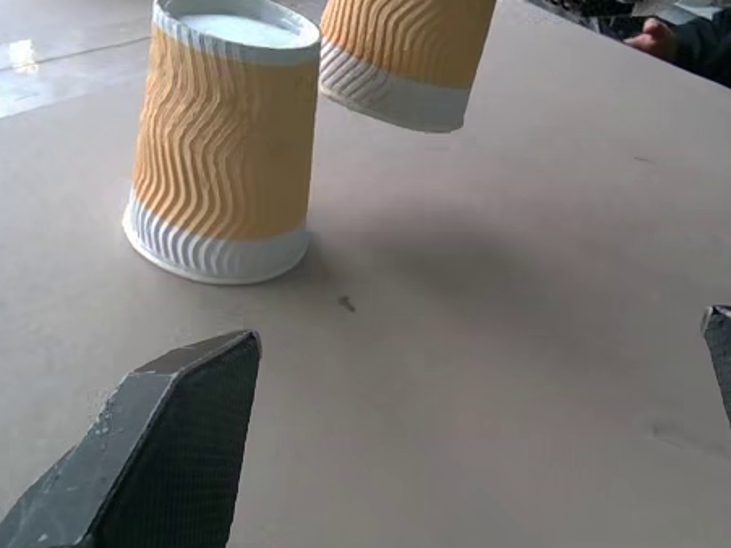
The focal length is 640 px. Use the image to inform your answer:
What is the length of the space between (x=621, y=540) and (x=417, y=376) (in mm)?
83

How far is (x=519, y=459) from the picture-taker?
0.201m

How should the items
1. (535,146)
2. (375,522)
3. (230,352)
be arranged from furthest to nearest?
(535,146), (375,522), (230,352)

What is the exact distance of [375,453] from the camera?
0.191 meters

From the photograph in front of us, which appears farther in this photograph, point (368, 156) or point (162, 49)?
point (368, 156)

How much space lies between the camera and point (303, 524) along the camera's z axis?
16.8cm

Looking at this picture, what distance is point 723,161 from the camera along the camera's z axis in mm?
475

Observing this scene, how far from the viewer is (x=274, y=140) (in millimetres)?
219

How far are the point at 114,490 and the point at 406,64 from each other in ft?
0.764

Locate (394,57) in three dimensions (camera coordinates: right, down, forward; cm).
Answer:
(1.2, -8.7, 26.4)

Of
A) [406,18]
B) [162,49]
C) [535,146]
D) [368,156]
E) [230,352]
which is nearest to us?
[230,352]

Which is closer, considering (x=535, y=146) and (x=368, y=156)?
(x=368, y=156)

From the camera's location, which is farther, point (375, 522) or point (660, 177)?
point (660, 177)

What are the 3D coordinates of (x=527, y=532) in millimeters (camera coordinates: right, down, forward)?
(47, 76, 180)

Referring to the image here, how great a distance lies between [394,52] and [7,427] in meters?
0.190

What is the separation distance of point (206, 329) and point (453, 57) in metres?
0.147

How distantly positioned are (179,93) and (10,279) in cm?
8.2

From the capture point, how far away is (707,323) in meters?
0.098

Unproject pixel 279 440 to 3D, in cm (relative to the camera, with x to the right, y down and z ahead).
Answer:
(-2.5, 4.9, 18.8)

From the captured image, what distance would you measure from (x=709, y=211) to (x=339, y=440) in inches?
12.50

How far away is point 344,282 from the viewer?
0.254m

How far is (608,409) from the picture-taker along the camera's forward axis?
22.8cm

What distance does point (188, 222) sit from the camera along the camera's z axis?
230 millimetres
